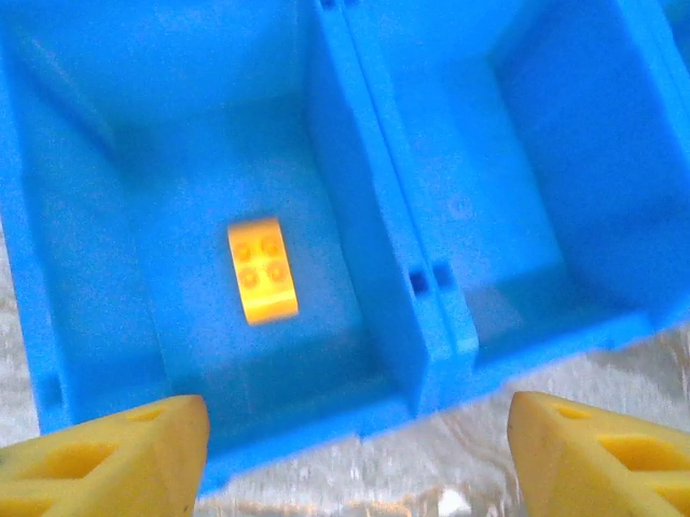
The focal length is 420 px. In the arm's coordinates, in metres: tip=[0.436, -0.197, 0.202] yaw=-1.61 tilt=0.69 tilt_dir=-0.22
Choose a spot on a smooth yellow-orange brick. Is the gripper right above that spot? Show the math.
Smooth yellow-orange brick: at (257, 247)
Spot straight below the gripper: (314, 378)
Offset right in the image ≈ -0.037 m
Offset up in the image ≈ 0.078 m
Image right, in the arm's axes = (cos(yaw), sin(yaw)) = (cos(-1.61), sin(-1.61)) = (-0.039, -0.999)
Image up, in the arm's axes = (-sin(yaw), cos(yaw)) = (0.999, -0.039)
Move = offset right · image right + offset up · image up = -0.037 · (-0.039, -0.999) + 0.078 · (0.999, -0.039) = (0.079, 0.034) m
Target = tip + move = (0.436, -0.197) + (0.079, 0.034) = (0.515, -0.163) m
Length of the move = √(0.079² + 0.034²) = 0.086 m
Lined up (within 0.02 m)? 0.086 ≥ 0.02, so no
